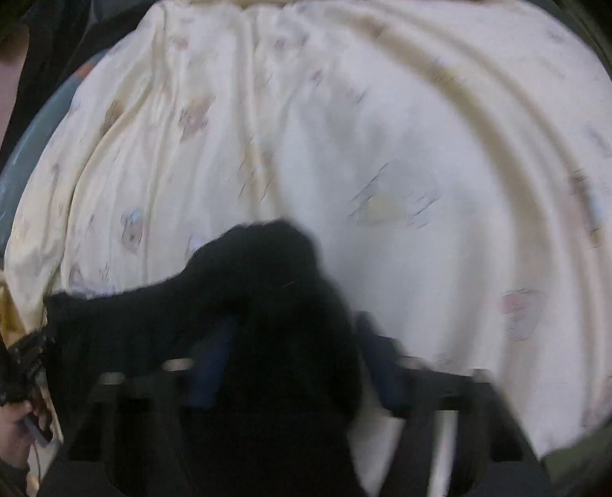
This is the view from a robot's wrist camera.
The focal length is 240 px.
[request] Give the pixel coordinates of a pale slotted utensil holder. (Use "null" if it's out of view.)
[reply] null
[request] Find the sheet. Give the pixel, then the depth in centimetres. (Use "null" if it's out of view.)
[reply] x=424, y=151, 13.9 cm
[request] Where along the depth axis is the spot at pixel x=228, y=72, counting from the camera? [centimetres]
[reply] 25.9 cm
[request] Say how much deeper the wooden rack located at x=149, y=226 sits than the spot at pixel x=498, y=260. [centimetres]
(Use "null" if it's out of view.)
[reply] null
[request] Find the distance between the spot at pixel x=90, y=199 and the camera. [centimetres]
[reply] 24.9 cm
